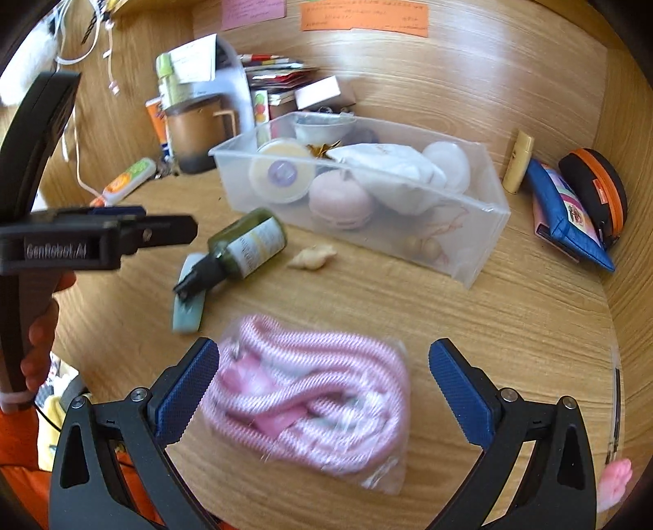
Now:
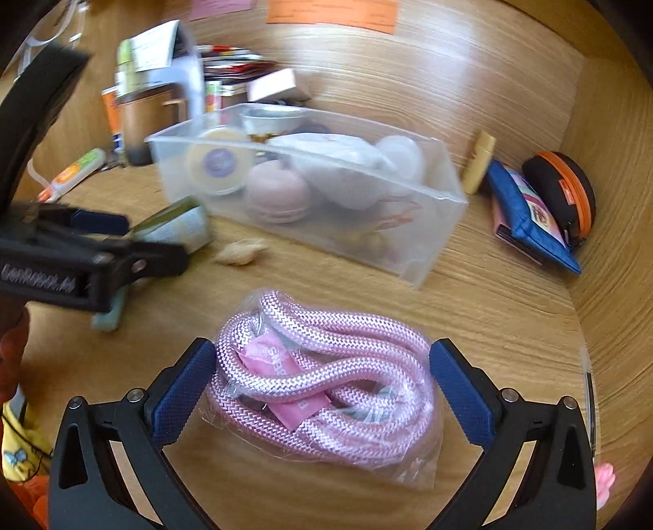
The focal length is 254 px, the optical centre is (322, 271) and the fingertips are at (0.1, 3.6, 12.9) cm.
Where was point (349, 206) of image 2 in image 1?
[405, 213]
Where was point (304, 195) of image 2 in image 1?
[365, 204]
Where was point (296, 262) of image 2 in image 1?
[362, 266]
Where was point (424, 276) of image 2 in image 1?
[474, 277]
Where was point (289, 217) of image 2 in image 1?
[352, 224]
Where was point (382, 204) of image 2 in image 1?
[434, 210]
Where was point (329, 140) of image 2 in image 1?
[384, 151]
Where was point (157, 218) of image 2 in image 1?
[234, 230]
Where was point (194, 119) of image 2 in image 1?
[249, 130]
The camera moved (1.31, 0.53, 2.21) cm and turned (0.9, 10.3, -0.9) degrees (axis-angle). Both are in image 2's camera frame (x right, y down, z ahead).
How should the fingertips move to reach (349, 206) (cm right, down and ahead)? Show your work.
In image 1: (405, 213)
Lens distortion: too large to triangulate
Depth by eye ≈ 15.6 cm
Right of the camera = (x - centre x) * depth / focal length = (349 - 322) * 15.6 / 254 = 1.7 cm
Down from the camera = (y - centre y) * depth / focal length = (206 - 271) * 15.6 / 254 = -4.0 cm
From the fingertips = (right, down, depth) - fingertips = (1.7, -4.0, 15.6) - (0.1, 3.6, 12.9) = (1.6, -7.6, 2.7) cm
Would the fingertips close on that exact spot? no
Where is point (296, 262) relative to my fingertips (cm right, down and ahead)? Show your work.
In image 1: (362, 266)
Lens distortion: small
Without the rotation = (362, 266) rotated by (-0.9, -10.3, 0.9) degrees = (316, 270)
Parallax in x = 316 - 296 = 20 px
Pixels from centre = 316 - 322 = -6 px
Depth = (focal length * move right - pixels from centre * move ahead) / parallax = (254 * 1.31 - (-6) * 2.21) / 20 = (332.74 - (-13.26)) / 20 = 346 / 20 = 17.3 cm
Right of the camera = (x - centre x) * depth / focal length = (296 - 322) * 17.3 / 254 = -1.8 cm
Down from the camera = (y - centre y) * depth / focal length = (262 - 271) * 17.3 / 254 = -0.6 cm
From the fingertips = (right, down, depth) - fingertips = (-1.8, -0.6, 17.3) - (0.1, 3.6, 12.9) = (-1.9, -4.2, 4.4) cm
Would the fingertips close on that exact spot? no
